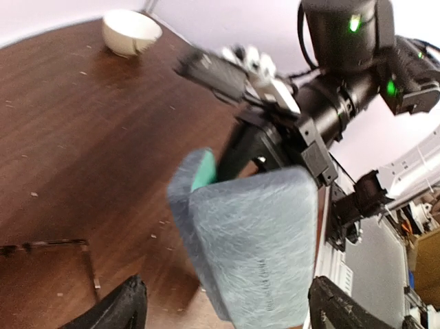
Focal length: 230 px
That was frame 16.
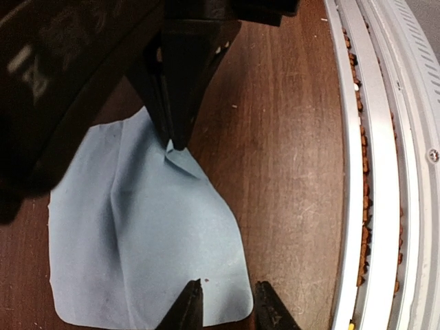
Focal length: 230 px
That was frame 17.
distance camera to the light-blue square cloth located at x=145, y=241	12.3 centimetres
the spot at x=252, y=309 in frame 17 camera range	11.0 centimetres
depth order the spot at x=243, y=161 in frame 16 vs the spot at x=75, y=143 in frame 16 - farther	the spot at x=75, y=143 in frame 16
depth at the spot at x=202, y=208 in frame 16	11.1 centimetres
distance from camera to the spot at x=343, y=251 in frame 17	11.7 centimetres
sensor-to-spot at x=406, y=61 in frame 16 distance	15.6 centimetres
